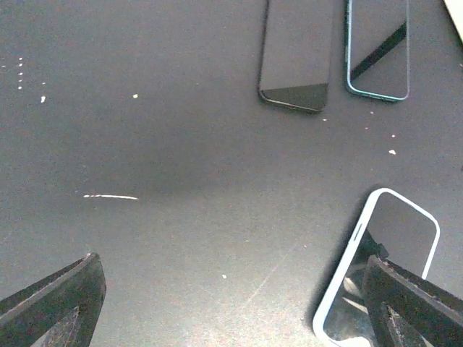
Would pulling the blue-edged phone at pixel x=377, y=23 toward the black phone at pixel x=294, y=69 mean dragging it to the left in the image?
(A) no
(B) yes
B
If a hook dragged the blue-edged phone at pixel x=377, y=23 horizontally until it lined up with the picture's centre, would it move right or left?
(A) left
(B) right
A
